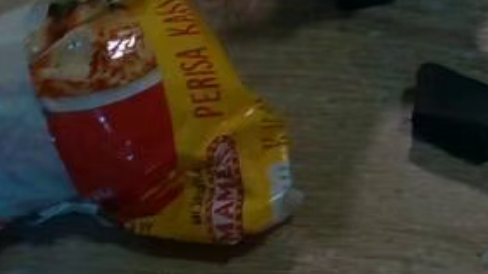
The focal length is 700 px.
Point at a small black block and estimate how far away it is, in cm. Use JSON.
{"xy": [471, 111], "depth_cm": 17.3}
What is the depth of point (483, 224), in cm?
16.6
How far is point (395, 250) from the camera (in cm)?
16.5
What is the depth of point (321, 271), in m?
0.16
